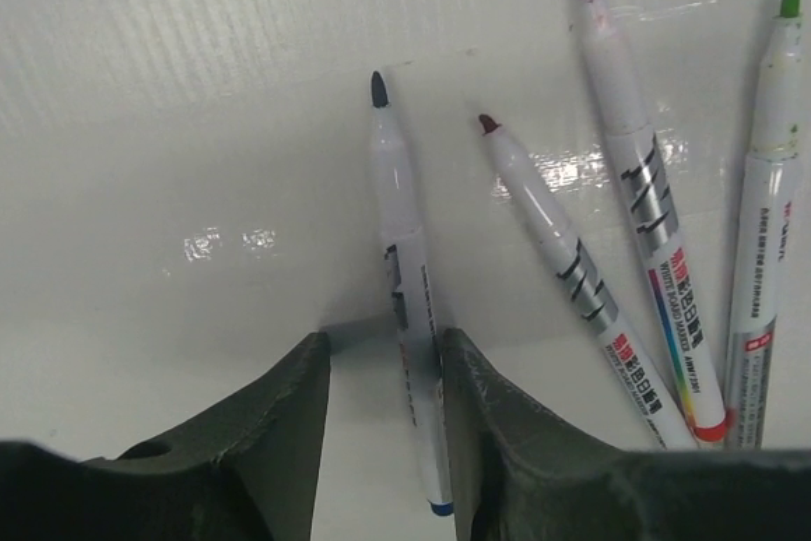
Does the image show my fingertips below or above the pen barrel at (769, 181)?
below
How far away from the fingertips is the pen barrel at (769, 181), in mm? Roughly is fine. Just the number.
100
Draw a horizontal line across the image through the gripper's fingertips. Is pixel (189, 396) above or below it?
below
